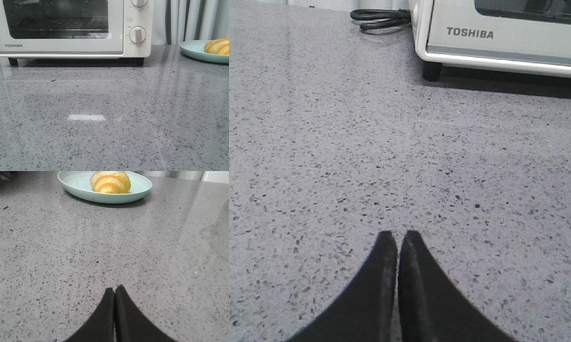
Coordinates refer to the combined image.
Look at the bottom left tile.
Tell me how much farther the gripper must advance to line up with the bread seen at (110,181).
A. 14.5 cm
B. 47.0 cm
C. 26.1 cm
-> C
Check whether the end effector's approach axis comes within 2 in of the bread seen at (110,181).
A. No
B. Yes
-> A
